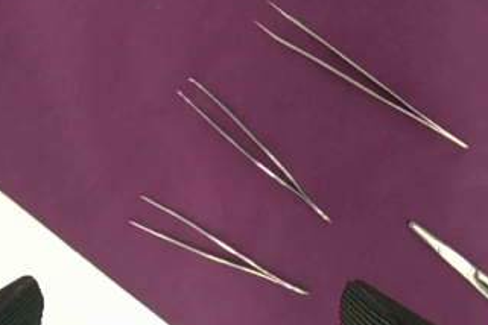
Must the jaws be moved left so they line up with the scissors located at (482, 283)?
(a) No
(b) Yes
a
Along the approach axis, how far is the scissors located at (482, 283) ahead of the jaws?
(a) 8.9cm
(b) 4.4cm
a
Would you say the tweezers located at (256, 271) is left or right of the gripper?
(a) right
(b) left
a
how far ahead along the gripper direction is the tweezers located at (256, 271)
(a) 4.9cm
(b) 20.2cm
(c) 10.0cm
c
